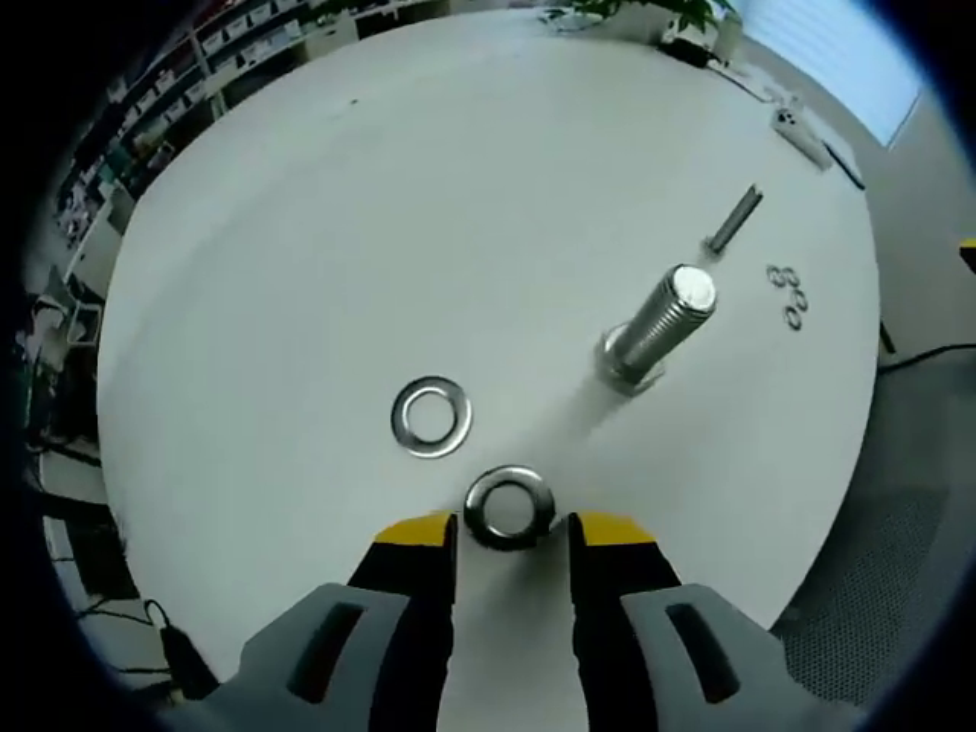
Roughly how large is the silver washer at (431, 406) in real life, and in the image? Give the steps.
True span ≈ 3.7 cm
Edge pixels: (431, 377), (431, 458)
Span in the image = 458 − 377 = 81 px
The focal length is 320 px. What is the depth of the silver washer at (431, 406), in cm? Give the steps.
Depth = focal length × true span / span in the image = 320 × 3.7 / 81 = 14.6 cm
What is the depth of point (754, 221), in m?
0.193
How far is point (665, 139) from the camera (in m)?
0.223
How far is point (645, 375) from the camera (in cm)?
14.0
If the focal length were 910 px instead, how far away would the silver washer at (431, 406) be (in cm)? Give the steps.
Depth = focal length × true span / span in the image = 910 × 3.7 / 81 = 41.6 cm
